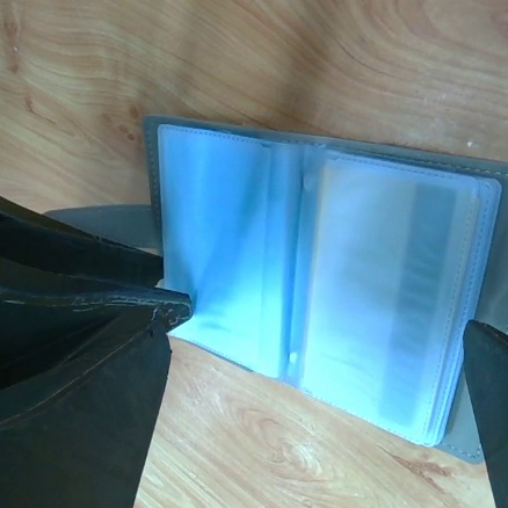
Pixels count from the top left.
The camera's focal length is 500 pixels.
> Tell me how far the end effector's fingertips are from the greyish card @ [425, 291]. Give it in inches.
1.7
